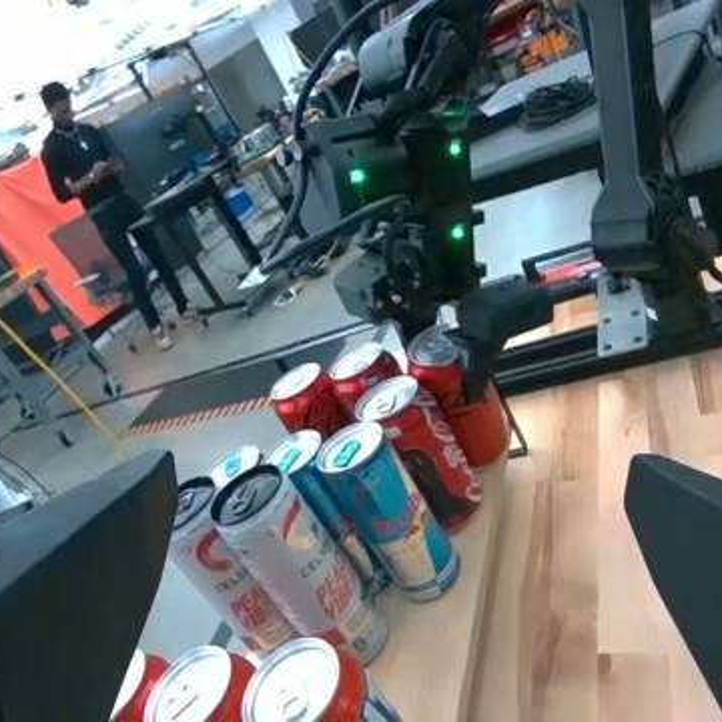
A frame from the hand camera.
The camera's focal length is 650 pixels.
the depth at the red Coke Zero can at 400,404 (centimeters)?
48.9 cm.
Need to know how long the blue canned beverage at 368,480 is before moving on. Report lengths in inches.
5.6 in.
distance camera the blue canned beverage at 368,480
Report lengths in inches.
17.1 in.
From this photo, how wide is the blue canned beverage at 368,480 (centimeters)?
5.0 cm.
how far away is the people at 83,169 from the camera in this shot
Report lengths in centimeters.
407.9 cm.
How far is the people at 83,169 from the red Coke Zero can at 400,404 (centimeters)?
416.7 cm.
